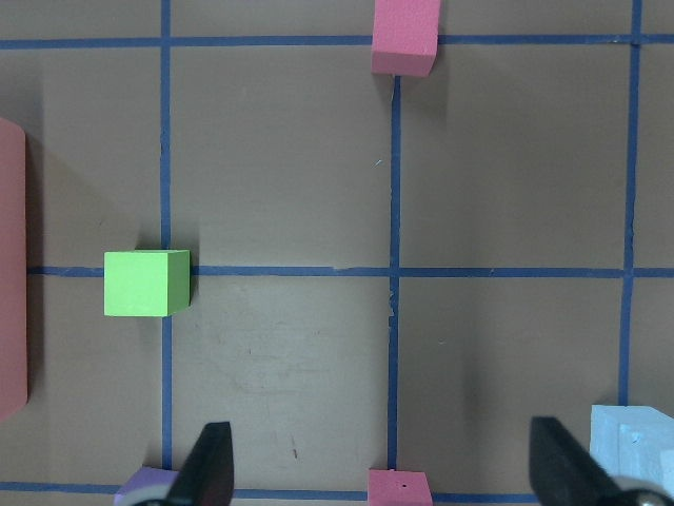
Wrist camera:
Where in the image do you see a blue block, and how far from the camera (in centimetres)? Don't guess: give "skip" if it isn't shown.
[636, 448], 44 centimeters
